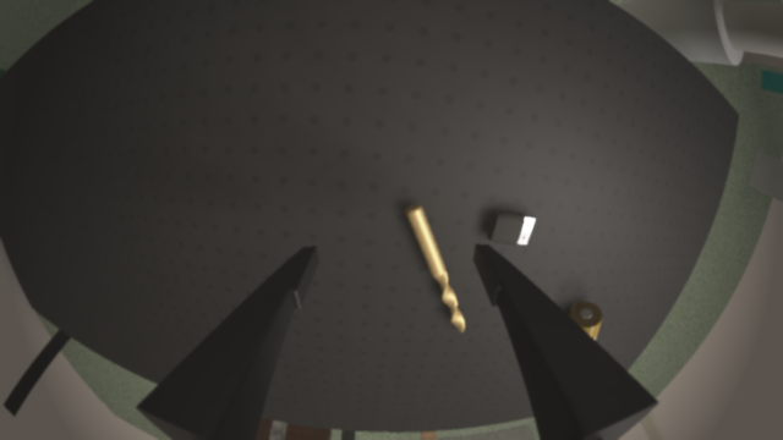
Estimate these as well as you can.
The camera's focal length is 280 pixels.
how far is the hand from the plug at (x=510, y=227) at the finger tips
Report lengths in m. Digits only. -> 0.086
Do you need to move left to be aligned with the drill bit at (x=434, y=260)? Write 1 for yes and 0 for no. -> 0
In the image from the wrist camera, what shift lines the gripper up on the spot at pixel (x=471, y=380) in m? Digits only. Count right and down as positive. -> [+0.083, +0.195]
